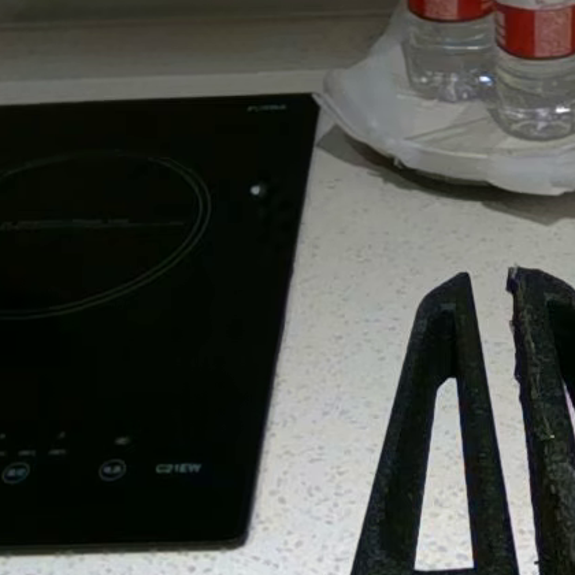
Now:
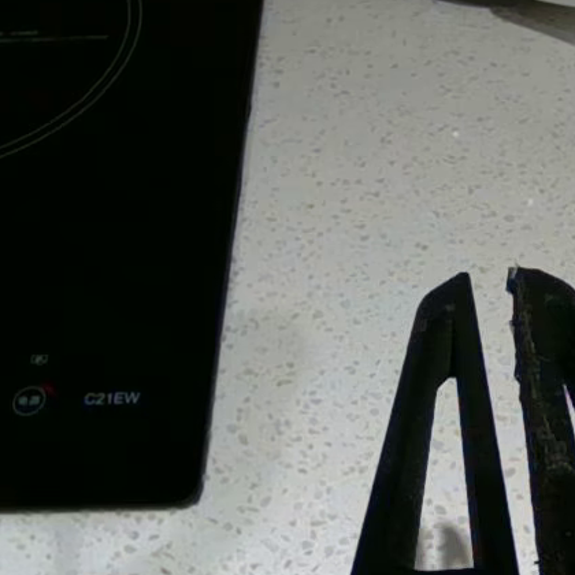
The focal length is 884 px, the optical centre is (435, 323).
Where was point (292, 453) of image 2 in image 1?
[321, 509]
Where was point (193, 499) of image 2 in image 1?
[240, 541]
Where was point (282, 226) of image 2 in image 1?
[316, 350]
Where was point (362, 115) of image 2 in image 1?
[380, 275]
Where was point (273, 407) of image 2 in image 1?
[306, 476]
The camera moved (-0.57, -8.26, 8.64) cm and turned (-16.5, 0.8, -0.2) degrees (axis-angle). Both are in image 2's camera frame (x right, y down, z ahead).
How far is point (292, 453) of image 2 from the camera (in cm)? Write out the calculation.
Match in image 1: (321, 509)
Lens distortion: small
Corrected for the turn = (321, 509) rotated by (16.5, -0.8, 0.2) degrees = (310, 251)
Disparity in y = 251 - 453 = -202 px
Pixels from centre = 251 - 323 = -72 px
Depth = (focal length * move down - pixels from centre * move ahead) / disparity = (884 * (-8.26) - (-72) * 8.64) / (-202) = (-7301.84 - (-622.08)) / (-202) = -6679.76 / (-202) = 33.1 cm
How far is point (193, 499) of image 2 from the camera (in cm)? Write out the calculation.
Match in image 1: (240, 541)
Lens distortion: small
Corrected for the turn = (240, 541) rotated by (16.5, -0.8, 0.2) degrees = (232, 282)
Disparity in y = 282 - 499 = -217 px
Pixels from centre = 282 - 323 = -41 px
Depth = (focal length * move down - pixels from centre * move ahead) / disparity = (884 * (-8.26) - (-41) * 8.64) / (-217) = (-7301.84 - (-354.24)) / (-217) = -6947.6 / (-217) = 32.0 cm
